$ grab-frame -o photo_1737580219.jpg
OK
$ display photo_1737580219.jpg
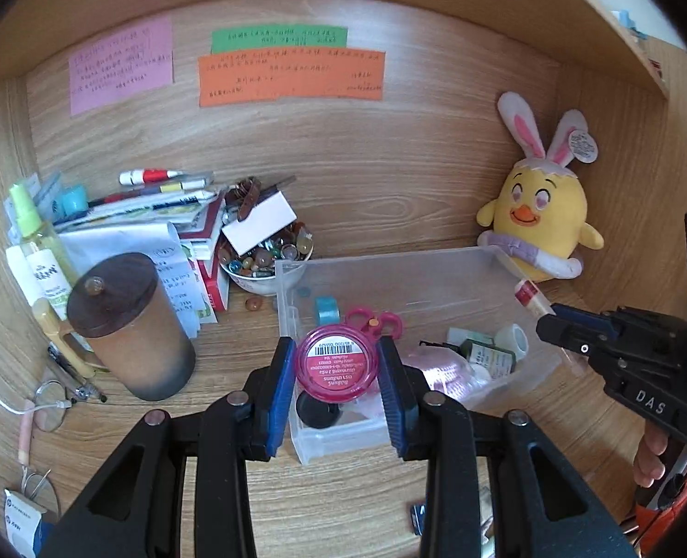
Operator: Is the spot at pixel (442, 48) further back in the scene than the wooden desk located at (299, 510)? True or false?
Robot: True
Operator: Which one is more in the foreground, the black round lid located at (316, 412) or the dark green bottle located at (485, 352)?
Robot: The black round lid
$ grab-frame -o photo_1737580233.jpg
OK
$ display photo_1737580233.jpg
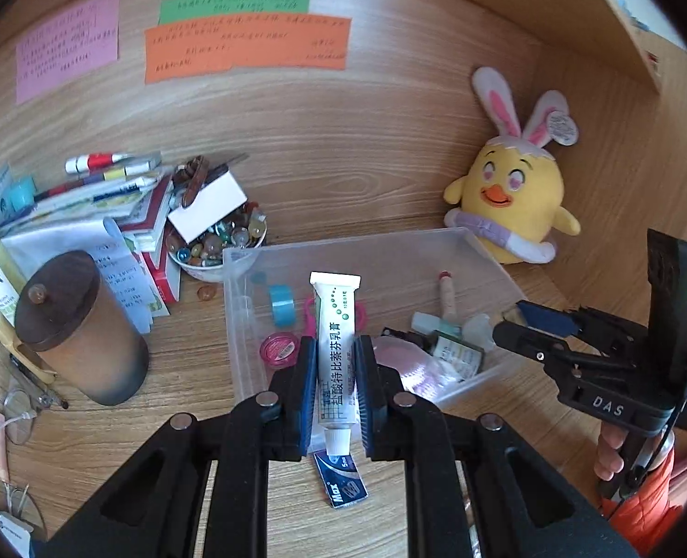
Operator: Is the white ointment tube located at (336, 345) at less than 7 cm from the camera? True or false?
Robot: False
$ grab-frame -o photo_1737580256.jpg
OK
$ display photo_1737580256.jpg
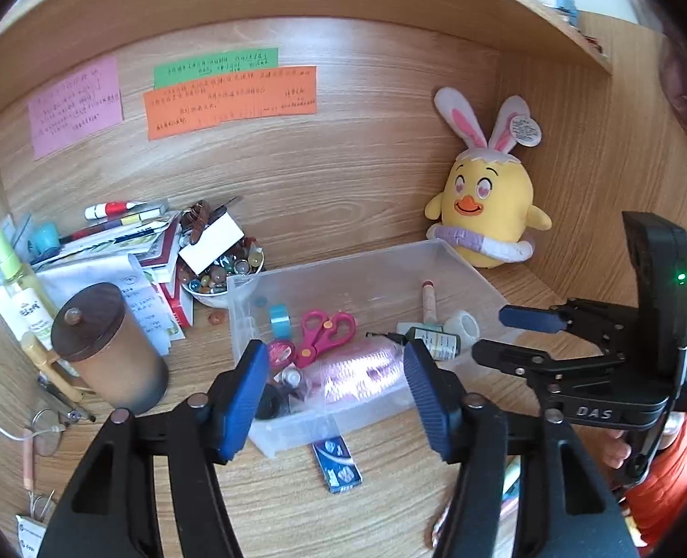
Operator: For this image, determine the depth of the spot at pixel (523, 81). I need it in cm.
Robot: 29.8 cm
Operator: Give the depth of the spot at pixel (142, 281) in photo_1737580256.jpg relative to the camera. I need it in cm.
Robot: 22.7 cm
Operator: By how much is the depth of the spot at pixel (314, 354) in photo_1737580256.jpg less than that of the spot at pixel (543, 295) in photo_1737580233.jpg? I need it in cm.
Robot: 6.9 cm
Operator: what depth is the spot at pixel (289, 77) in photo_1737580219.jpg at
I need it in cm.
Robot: 24.6 cm
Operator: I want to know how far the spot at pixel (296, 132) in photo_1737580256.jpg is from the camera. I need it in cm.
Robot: 31.8 cm
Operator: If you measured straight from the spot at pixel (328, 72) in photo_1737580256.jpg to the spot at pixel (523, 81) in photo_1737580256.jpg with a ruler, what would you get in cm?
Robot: 31.1 cm
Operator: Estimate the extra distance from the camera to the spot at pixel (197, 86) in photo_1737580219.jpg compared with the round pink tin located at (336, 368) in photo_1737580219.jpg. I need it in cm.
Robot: 10.9 cm
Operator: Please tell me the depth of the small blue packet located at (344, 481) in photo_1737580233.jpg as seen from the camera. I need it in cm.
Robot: 17.1 cm
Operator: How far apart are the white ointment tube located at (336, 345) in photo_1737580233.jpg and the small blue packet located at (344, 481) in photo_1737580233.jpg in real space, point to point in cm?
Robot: 13.1 cm
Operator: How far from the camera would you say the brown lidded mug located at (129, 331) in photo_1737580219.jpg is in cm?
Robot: 15.5 cm
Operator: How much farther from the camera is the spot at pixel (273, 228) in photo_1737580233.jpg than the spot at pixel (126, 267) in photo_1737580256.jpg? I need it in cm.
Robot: 16.6 cm
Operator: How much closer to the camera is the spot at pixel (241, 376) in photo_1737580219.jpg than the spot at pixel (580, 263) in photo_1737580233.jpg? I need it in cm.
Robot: 6.9 cm
